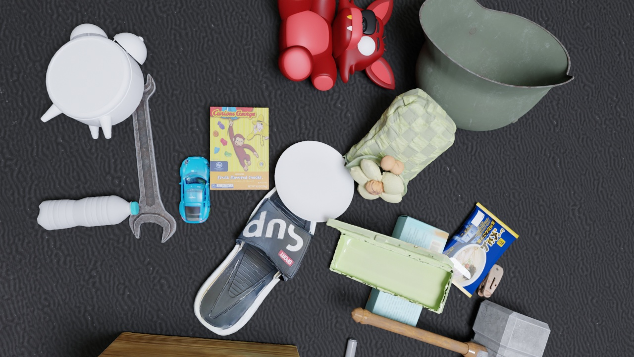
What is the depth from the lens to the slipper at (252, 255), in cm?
70.2
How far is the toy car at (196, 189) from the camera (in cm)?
70.7
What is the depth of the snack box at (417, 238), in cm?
73.5
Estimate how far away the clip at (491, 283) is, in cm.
77.1
